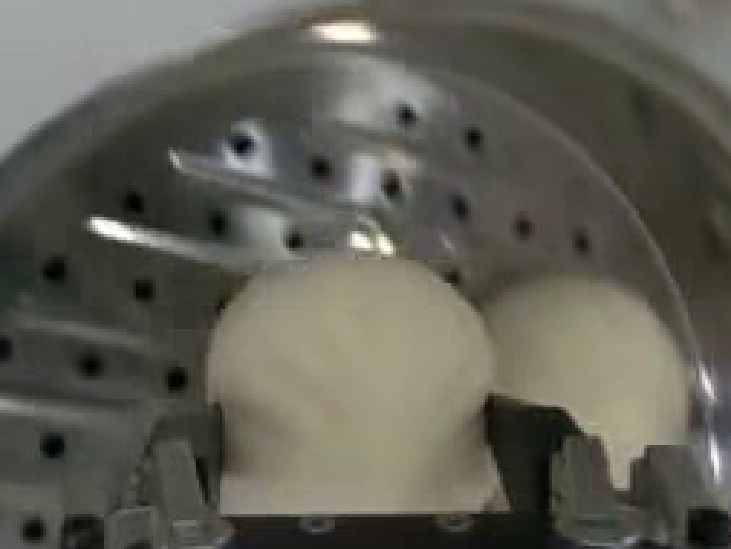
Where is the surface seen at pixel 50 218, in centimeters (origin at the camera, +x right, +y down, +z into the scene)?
(-8.4, -1.5, 24.9)

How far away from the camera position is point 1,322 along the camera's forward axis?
0.247 metres

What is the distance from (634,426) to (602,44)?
11.6cm

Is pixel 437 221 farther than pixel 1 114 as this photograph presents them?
No

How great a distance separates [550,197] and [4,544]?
19.6 centimetres

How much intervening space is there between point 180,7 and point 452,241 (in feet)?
0.620

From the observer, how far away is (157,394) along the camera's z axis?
0.873ft

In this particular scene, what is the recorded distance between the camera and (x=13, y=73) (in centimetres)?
38.6

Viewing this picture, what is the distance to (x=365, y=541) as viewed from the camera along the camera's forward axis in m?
0.164

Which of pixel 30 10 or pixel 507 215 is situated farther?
pixel 30 10

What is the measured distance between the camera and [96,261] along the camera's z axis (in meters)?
0.257

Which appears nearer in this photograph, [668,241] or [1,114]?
[668,241]

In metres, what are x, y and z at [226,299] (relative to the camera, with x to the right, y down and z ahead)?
(-0.040, 0.007, 0.272)

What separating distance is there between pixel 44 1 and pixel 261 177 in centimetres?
17.9

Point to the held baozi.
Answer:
(351,377)

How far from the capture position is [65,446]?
25.7 cm

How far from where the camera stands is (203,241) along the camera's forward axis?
269 millimetres

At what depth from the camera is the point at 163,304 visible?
0.871ft
